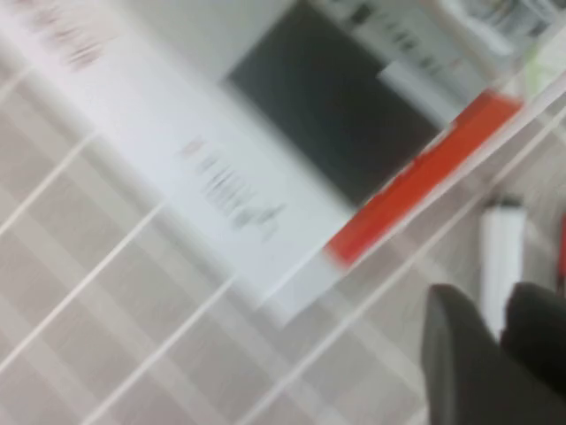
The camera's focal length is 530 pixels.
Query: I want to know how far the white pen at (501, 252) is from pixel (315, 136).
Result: Approx. 3.5 in.
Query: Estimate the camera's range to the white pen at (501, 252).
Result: Approx. 8.6 in.
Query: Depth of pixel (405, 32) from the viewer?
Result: Approx. 8.2 in.
